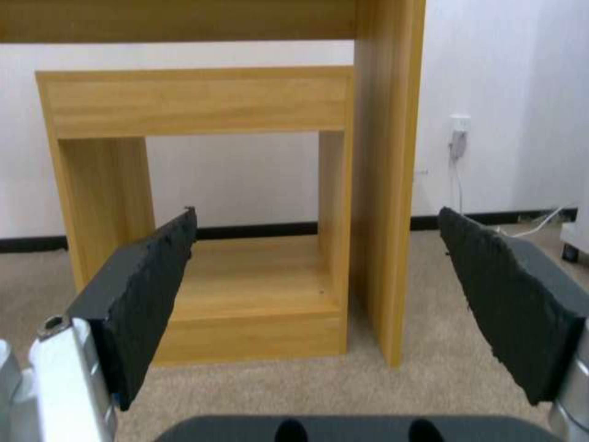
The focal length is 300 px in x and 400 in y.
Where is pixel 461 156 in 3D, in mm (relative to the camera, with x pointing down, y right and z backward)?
(-211, 732, -1312)

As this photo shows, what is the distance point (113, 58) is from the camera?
43.60 inches

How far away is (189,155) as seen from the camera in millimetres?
1209

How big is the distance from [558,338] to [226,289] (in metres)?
0.750

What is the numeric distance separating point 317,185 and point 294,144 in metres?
0.160

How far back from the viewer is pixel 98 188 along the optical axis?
69.4 cm

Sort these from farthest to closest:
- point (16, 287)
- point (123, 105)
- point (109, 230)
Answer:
point (16, 287), point (109, 230), point (123, 105)

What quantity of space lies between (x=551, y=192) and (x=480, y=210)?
13.20 inches

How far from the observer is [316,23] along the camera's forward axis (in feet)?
2.786

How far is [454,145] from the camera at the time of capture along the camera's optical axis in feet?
4.245

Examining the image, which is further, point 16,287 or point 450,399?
point 16,287

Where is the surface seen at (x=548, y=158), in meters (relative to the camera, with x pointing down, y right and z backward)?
(-0.208, 1.138, -1.328)

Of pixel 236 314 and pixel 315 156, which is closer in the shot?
pixel 236 314

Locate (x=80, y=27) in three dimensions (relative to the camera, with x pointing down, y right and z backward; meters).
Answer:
(-0.395, -0.587, -0.809)

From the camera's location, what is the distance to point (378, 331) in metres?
0.735

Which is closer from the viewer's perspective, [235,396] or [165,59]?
[235,396]

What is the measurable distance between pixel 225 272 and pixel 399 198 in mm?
498

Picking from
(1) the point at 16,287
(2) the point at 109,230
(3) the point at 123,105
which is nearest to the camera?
(3) the point at 123,105

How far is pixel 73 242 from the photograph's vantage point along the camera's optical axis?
612mm

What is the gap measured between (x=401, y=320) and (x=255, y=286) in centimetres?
36.2

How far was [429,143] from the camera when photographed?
4.240ft

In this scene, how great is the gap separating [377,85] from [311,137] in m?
0.548

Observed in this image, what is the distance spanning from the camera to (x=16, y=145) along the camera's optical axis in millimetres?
1143
